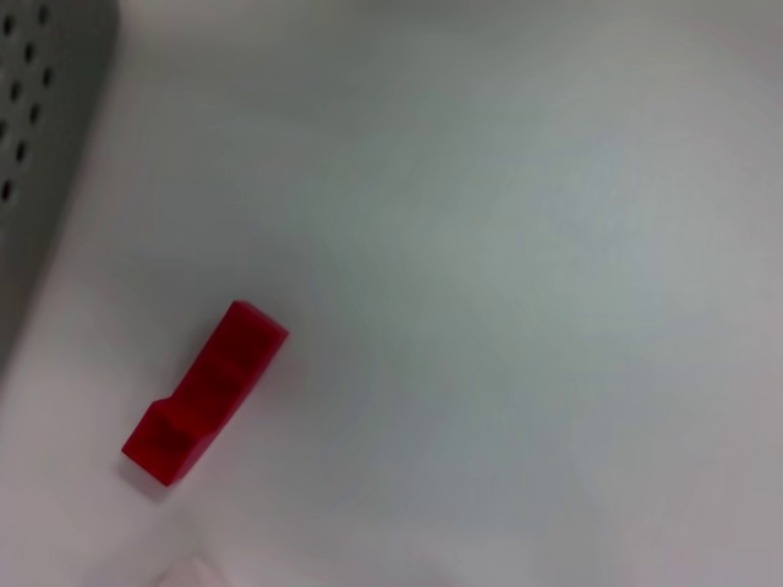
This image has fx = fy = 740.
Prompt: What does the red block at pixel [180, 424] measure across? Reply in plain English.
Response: To grasp the red block at pixel [180, 424], the gripper must open about 16 millimeters.

